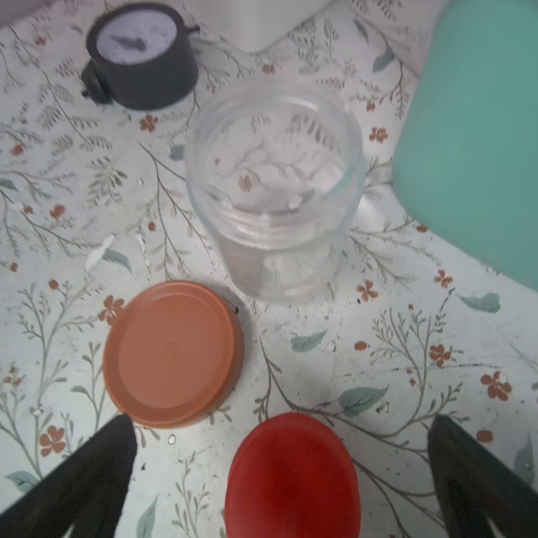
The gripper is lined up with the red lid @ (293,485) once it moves 5 mm to the right and 64 mm down.
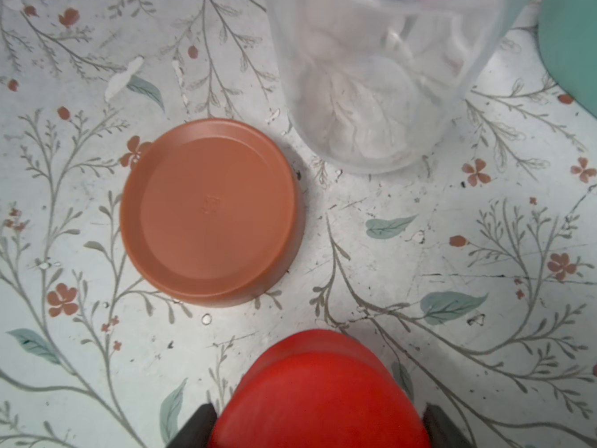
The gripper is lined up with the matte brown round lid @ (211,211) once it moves 51 mm to the left and 44 mm up.
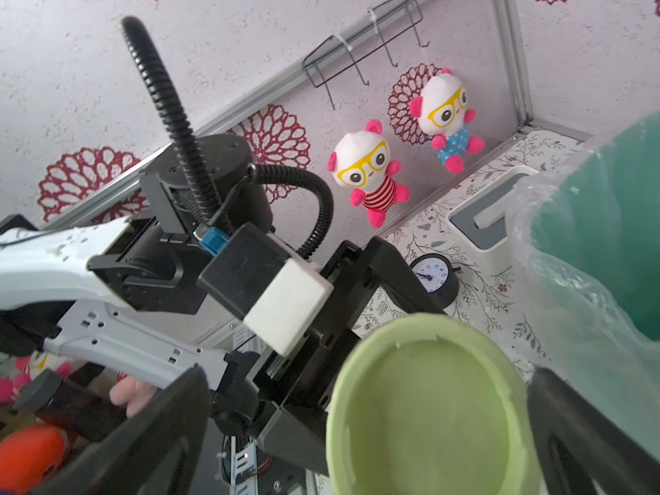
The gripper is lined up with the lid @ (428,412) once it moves 21 mm to the right and 29 mm down.
